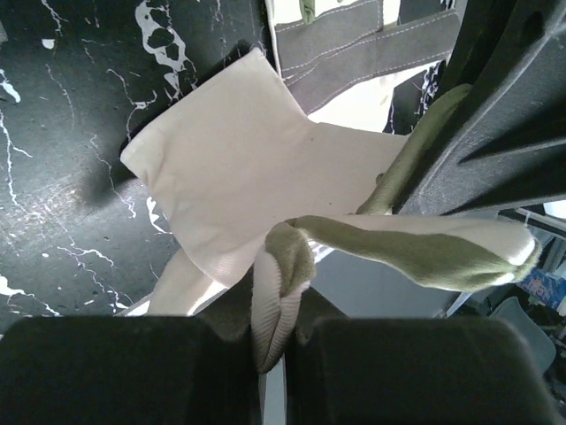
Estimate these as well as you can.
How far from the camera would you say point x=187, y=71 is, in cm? 23.6 centimeters, roughly.
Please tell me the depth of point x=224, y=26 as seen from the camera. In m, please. Estimated at 0.237 meters.
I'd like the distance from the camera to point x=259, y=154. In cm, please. 23.3 centimeters, roughly.
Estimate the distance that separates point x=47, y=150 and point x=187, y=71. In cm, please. It's about 10.2 centimeters.
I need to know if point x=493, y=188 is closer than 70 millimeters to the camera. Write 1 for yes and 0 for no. 0
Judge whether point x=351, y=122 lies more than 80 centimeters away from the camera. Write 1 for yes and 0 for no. 0
